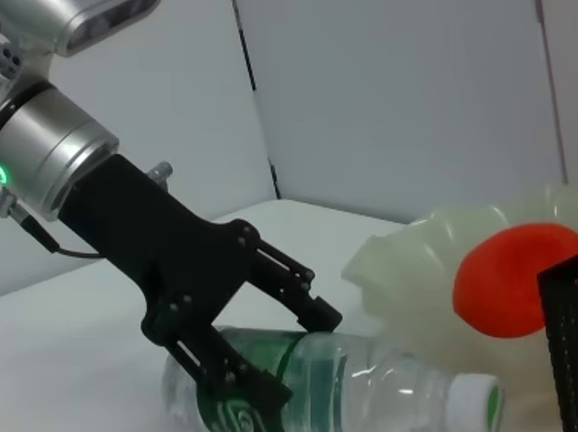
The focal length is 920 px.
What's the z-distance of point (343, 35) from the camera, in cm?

81.0

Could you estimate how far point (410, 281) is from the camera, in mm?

600

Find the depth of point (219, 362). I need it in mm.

429

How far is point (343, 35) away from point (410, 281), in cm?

29.2

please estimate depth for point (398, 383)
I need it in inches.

17.5

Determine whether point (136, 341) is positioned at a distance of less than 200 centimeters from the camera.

yes

